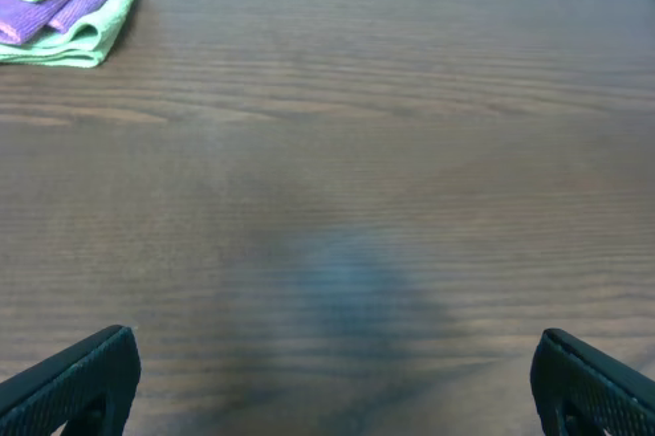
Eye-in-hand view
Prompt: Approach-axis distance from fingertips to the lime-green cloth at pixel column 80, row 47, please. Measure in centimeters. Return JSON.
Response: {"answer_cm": 25.5}

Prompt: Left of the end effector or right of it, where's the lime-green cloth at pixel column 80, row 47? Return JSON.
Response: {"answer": "left"}

